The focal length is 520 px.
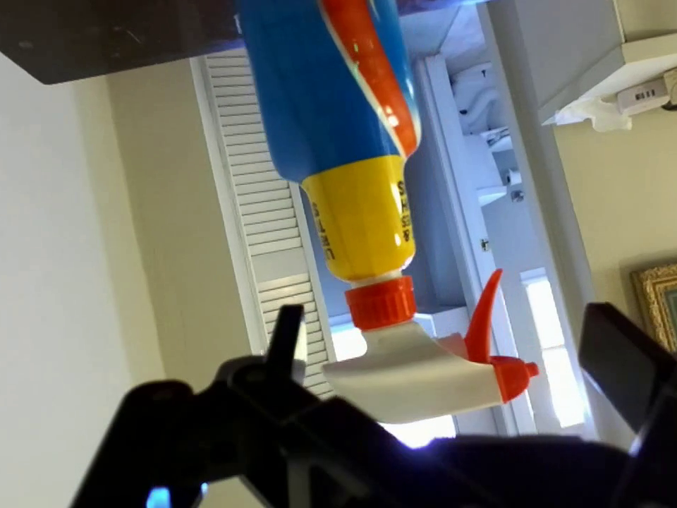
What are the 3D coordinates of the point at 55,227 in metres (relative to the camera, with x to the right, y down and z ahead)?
(-0.489, -0.046, 0.906)

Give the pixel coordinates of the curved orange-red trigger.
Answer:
(483, 322)

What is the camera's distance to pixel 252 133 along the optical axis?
5.647 ft

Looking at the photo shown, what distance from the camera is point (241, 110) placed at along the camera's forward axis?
5.672 ft

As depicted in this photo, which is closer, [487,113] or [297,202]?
[297,202]

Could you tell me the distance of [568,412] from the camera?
8.307 feet

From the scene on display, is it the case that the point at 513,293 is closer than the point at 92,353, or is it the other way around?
the point at 92,353

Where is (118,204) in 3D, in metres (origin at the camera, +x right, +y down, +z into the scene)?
(-0.517, -0.115, 1.231)

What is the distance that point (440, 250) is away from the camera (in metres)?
2.73

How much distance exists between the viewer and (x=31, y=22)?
12.43 inches

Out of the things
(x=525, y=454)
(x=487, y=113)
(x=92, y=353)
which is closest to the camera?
(x=525, y=454)

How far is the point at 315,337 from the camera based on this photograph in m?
1.57

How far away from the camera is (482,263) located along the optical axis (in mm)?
2263

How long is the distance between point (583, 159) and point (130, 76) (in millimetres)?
1163

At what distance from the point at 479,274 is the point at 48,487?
73.00 inches

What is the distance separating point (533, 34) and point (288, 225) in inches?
34.50

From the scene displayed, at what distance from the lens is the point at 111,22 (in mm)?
330

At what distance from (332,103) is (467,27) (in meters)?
2.16
